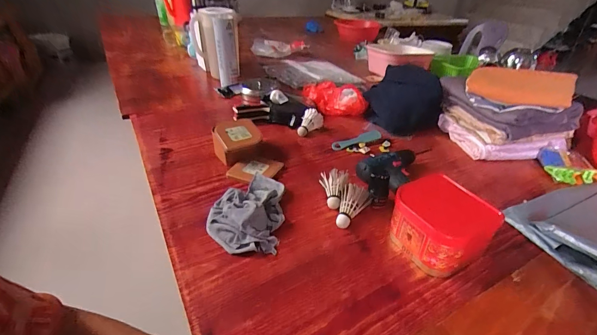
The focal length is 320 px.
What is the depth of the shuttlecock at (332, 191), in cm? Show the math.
Edge pixels: (334, 168), (334, 210)
True size ~ 8.8 cm
Apparent size = 210 - 168 = 42 px
Depth = focal length * true size / apparent size = 320 * 8.8 / 42 = 67.0 cm
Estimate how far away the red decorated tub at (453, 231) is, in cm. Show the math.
Edge pixels: (396, 192), (484, 251)
True size ~ 18.6 cm
Apparent size = sqrt((484 - 396)**2 + (251 - 192)**2) = 106 px
Depth = focal length * true size / apparent size = 320 * 18.6 / 106 = 56.2 cm
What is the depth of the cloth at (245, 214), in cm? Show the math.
Edge pixels: (256, 173), (256, 252)
True size ~ 15.1 cm
Apparent size = 252 - 173 = 79 px
Depth = focal length * true size / apparent size = 320 * 15.1 / 79 = 61.2 cm
